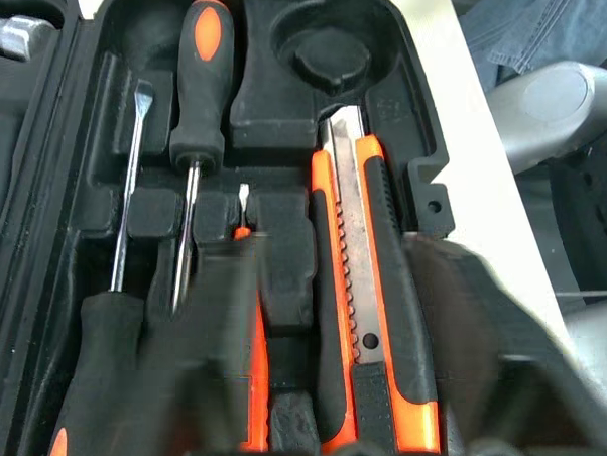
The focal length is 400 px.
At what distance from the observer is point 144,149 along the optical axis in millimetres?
161

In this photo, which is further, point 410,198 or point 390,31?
point 390,31

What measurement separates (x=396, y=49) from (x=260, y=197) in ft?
0.33

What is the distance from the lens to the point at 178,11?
18.8 centimetres

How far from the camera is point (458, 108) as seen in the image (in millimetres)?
202

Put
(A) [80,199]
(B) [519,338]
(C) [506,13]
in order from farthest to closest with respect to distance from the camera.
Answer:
(C) [506,13] → (A) [80,199] → (B) [519,338]

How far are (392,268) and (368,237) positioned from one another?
15 millimetres

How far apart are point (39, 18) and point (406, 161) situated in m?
0.18

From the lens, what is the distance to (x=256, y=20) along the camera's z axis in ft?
0.61

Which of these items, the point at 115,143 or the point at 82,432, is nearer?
the point at 82,432

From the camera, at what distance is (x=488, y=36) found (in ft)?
2.38

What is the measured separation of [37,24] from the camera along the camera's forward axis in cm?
17.0

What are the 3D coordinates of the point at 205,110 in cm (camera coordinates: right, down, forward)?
(-4.0, -4.8, 16.1)

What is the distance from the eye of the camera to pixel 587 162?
0.33 m

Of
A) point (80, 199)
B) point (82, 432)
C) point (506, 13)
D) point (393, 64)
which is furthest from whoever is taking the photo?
point (506, 13)

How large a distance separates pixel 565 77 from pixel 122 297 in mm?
369

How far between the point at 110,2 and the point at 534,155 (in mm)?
349

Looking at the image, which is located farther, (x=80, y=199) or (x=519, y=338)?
(x=80, y=199)

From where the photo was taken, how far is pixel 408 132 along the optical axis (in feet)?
0.55

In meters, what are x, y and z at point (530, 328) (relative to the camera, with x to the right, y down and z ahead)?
(0.038, 0.017, 0.066)

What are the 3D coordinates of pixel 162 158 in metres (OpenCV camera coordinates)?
(-0.057, -0.028, 0.161)

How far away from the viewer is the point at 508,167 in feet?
0.62
